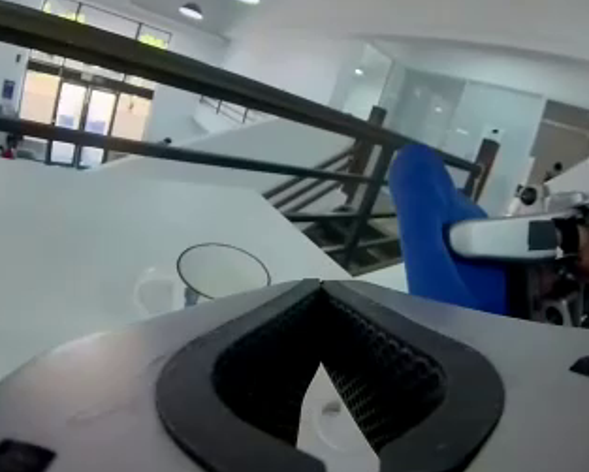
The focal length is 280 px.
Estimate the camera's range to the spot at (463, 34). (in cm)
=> 235.8cm.
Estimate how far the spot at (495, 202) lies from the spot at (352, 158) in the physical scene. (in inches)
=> 107.5in.
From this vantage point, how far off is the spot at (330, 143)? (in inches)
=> 132.7in.
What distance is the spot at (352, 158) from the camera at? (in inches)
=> 146.6in.
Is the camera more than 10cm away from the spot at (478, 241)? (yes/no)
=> Yes.
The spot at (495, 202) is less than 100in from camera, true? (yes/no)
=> No.
